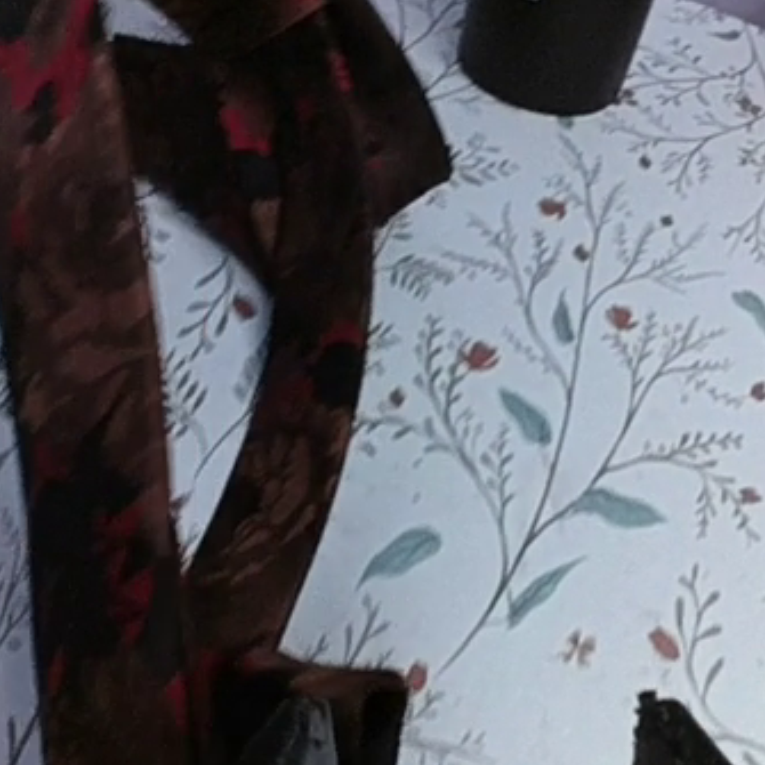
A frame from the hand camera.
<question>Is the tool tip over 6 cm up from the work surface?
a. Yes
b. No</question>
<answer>a</answer>
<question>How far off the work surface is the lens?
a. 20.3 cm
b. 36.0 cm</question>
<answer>a</answer>
